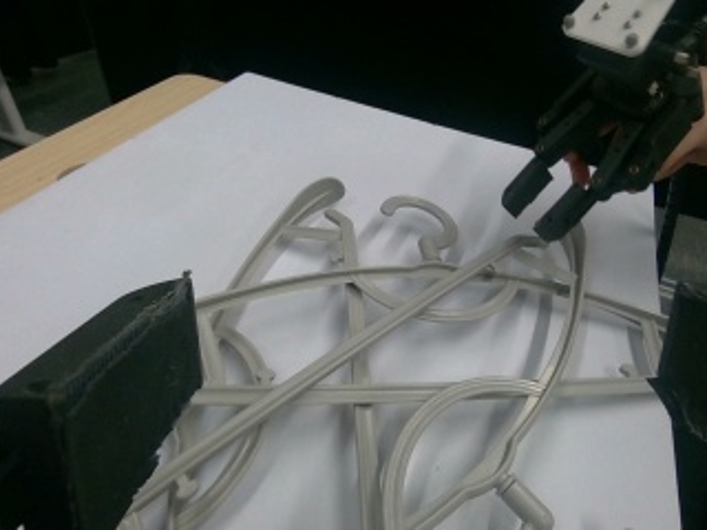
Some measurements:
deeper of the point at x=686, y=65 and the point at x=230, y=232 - the point at x=230, y=232
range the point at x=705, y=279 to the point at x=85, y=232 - 167 cm
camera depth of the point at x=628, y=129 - 29 cm
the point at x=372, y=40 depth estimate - 92 cm
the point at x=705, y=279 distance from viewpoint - 142 cm
